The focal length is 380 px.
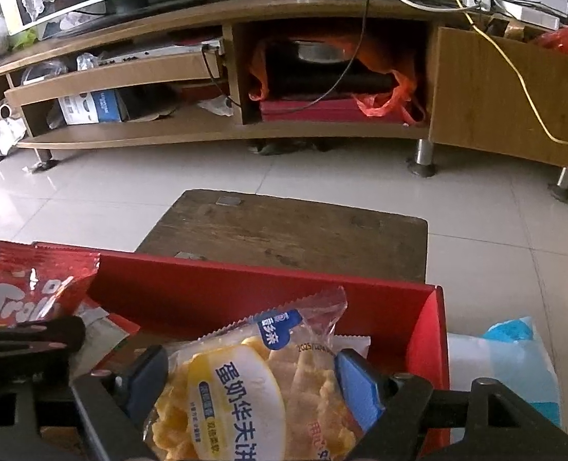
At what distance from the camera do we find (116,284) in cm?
23.2

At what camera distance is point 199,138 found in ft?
2.727

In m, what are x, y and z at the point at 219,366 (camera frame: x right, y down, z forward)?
(-0.022, 0.048, 0.127)

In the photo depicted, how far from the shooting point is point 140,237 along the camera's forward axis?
75.5cm

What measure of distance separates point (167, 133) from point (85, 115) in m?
0.317

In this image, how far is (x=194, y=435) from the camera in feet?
0.373

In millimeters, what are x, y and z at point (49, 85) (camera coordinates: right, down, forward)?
(-591, -393, 806)

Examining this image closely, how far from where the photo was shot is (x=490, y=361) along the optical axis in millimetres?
225

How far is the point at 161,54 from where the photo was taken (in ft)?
2.319

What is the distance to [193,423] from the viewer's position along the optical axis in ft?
0.381

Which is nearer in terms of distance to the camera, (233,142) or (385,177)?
(385,177)

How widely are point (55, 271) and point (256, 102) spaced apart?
711 mm

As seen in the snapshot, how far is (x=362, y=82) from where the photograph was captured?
0.739 m

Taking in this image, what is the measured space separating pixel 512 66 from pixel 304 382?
2.201 ft

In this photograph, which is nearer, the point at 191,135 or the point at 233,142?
the point at 191,135

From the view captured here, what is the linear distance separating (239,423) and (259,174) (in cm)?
79.7

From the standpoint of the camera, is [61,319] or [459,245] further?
[459,245]

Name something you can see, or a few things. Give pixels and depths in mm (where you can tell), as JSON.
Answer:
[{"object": "clear waffle-cookie packet", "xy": [247, 397]}, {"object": "red box", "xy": [426, 334], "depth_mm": 191}, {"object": "Trolli bag", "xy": [28, 291], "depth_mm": 175}]
